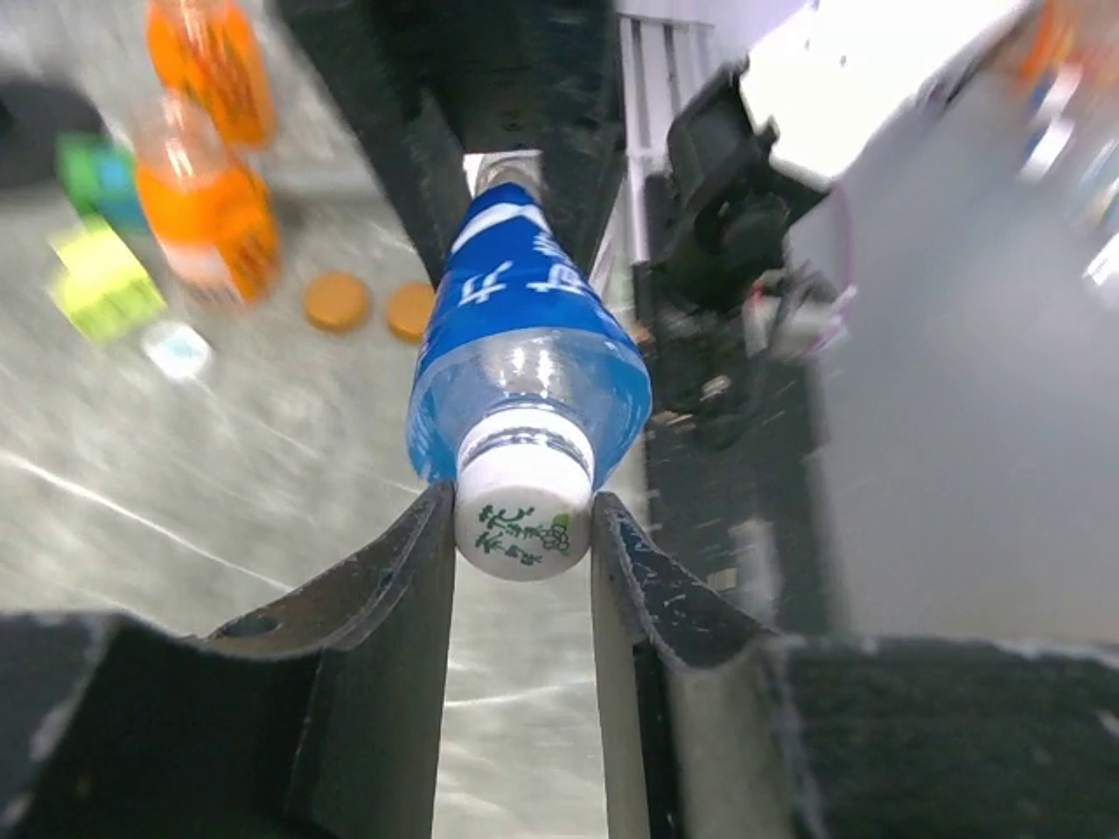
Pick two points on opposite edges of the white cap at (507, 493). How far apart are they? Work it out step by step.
Real size: about 2.8 cm
Endpoints: (456, 490), (592, 499)
Size in pixels = sqrt((592 - 456)^2 + (499 - 490)^2) = 136 px
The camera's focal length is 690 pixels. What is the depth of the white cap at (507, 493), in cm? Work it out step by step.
Depth = focal length * real size / size in pixels = 690 * 2.8 / 136 = 14.2 cm
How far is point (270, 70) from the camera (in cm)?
50.8
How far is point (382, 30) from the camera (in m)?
0.16
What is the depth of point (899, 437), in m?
0.47
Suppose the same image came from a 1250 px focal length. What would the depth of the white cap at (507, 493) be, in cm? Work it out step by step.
Depth = focal length * real size / size in pixels = 1250 * 2.8 / 136 = 25.7 cm
